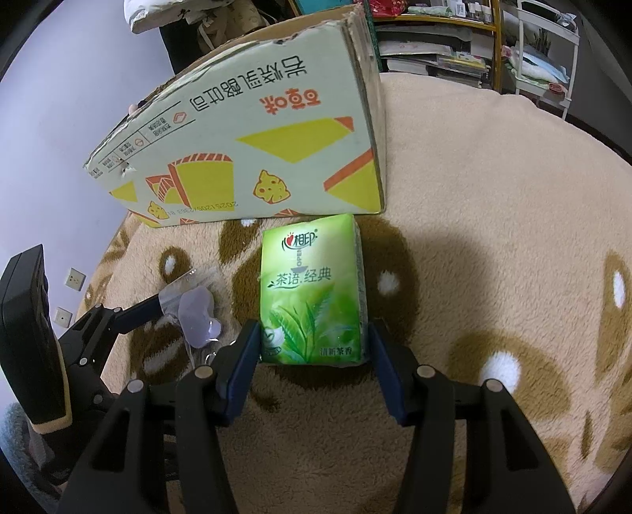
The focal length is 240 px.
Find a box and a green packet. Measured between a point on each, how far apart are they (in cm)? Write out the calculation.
Box: pixel (273, 125), depth ~ 9.6 cm
Green packet: pixel (312, 270), depth ~ 11.6 cm
Offset across the image ~ 6.7 cm
Depth offset = 11.6 - 9.6 = 2.0 cm
Total distance = sqrt(offset across the image**2 + depth offset**2) = sqrt(6.7**2 + 2.0**2) = 7.0 cm
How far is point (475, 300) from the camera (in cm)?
10.9
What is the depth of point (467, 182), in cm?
13.8
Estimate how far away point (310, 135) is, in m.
0.099
